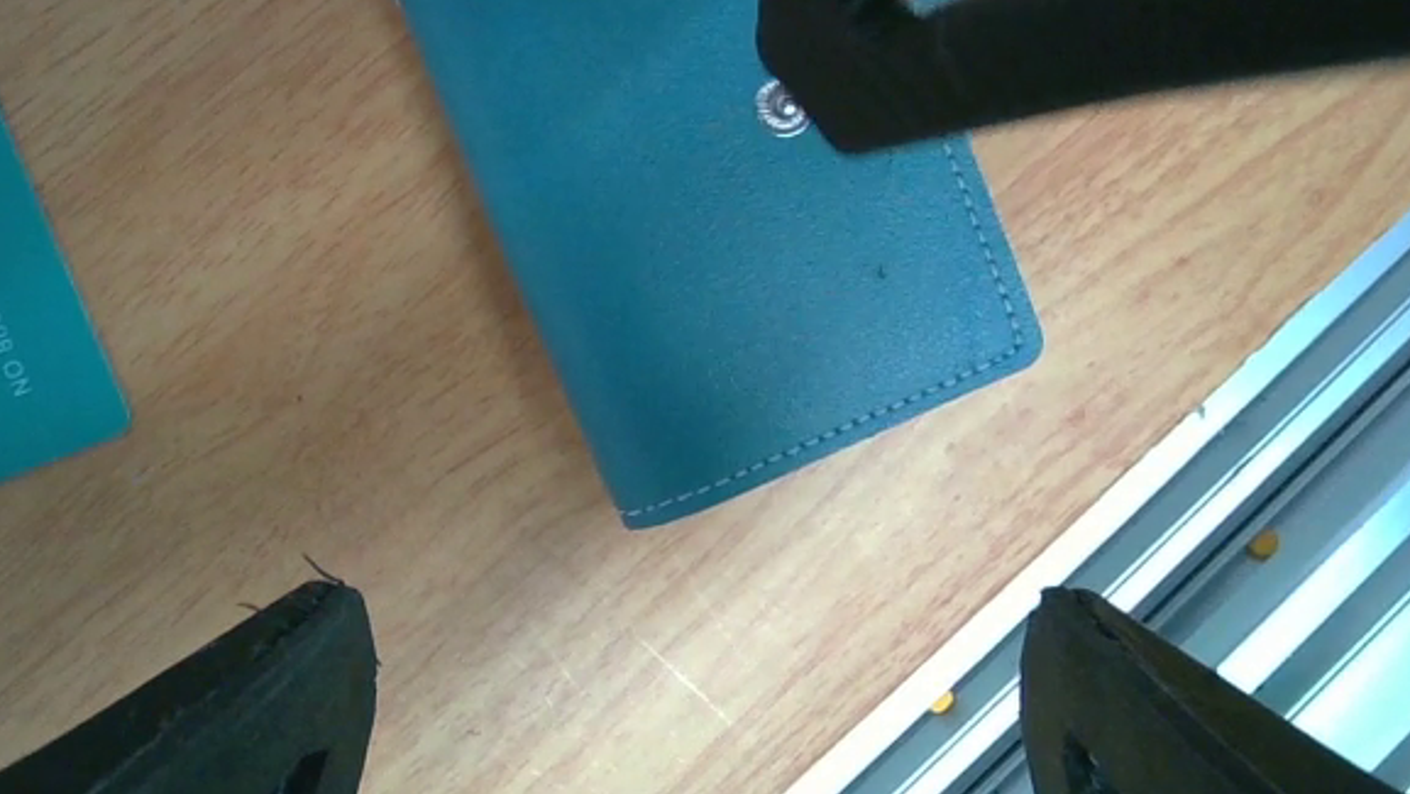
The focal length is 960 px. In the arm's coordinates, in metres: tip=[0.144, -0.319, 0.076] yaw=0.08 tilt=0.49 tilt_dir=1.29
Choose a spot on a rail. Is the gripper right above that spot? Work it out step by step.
Rail: pixel (1311, 506)
Where the gripper would land: (639, 529)
Gap right in the image ≈ 0.138 m
Gap up in the image ≈ -0.006 m, after correcting for the viewing angle (in raw pixels, the point is above the landing spot)
Image right, in the arm's axes = (cos(yaw), sin(yaw)) = (cos(0.08), sin(0.08)) = (0.997, 0.080)
Image up, in the arm's axes = (-sin(yaw), cos(yaw)) = (-0.080, 0.997)
Move = gap right * image right + gap up * image up = 0.138 * (0.997, 0.080) + (-0.006) * (-0.080, 0.997) = (0.138, 0.005) m
Goal = tip + move = (0.144, -0.319) + (0.138, 0.005) = (0.282, -0.314) m
Distance to move = sqrt(0.138^2 + 0.005^2) = 0.138 m
Lined up (within 0.02 m)? 0.138 >= 0.02, so no
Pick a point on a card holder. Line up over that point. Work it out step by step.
Card holder: pixel (653, 213)
Where the gripper would land: (639, 529)
Gap right in the image ≈ 0.002 m
Gap up in the image ≈ 0.047 m
Image right, in the arm's axes = (cos(yaw), sin(yaw)) = (cos(0.08), sin(0.08)) = (0.997, 0.080)
Image up, in the arm's axes = (-sin(yaw), cos(yaw)) = (-0.080, 0.997)
Move = gap right * image right + gap up * image up = 0.002 * (0.997, 0.080) + 0.047 * (-0.080, 0.997) = (-0.002, 0.047) m
Goal = tip + move = (0.144, -0.319) + (-0.002, 0.047) = (0.142, -0.272) m
Distance to move = sqrt((-0.002)^2 + 0.047^2) = 0.047 m
Lined up before moving (within 0.02 m)? 0.047 >= 0.02, so no
